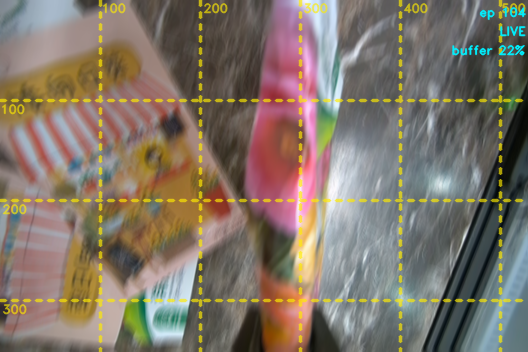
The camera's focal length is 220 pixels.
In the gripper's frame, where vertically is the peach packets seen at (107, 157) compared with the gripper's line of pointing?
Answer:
Up 0.036 metres.
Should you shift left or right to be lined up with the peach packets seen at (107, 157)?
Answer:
Left.
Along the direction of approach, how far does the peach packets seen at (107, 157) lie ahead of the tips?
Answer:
0.089 metres.
